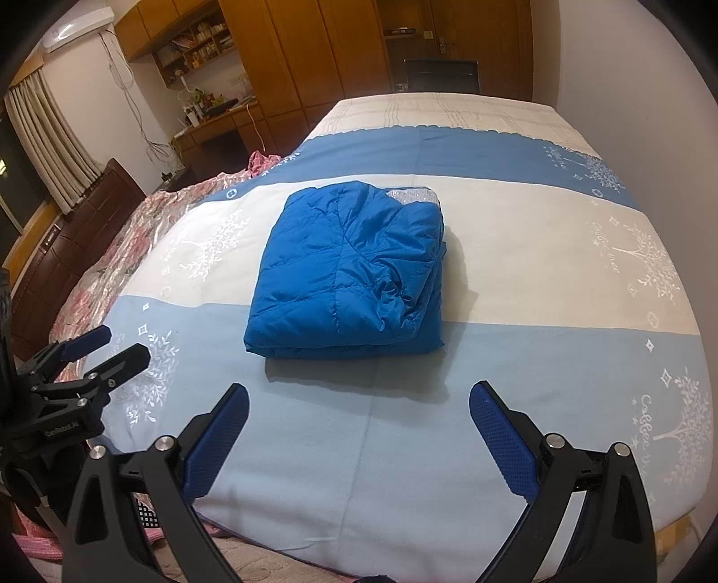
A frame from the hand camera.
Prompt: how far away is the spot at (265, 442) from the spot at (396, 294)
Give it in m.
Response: They're about 0.236 metres apart.

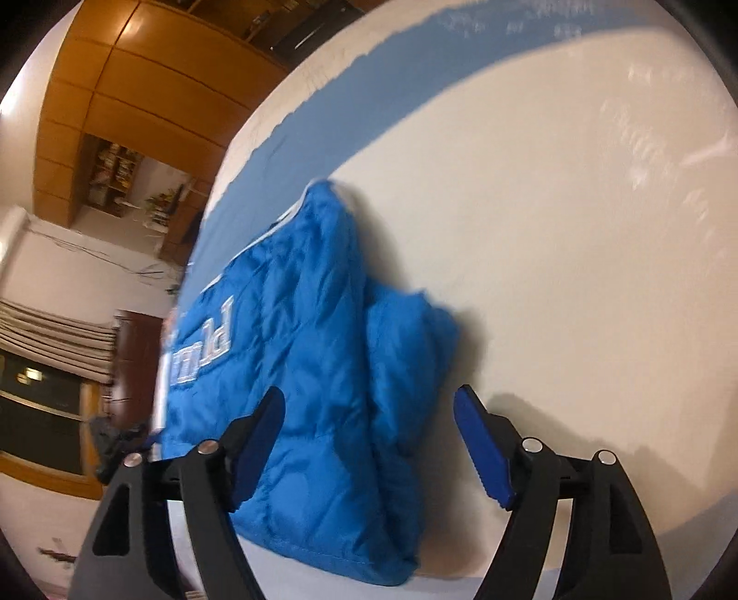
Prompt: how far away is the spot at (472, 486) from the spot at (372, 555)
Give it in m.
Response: They're about 0.059 metres apart.

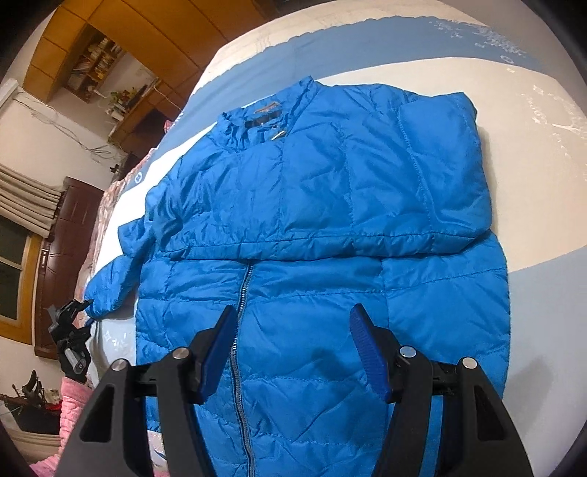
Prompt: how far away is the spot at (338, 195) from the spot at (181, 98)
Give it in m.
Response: They're about 2.320 metres apart.

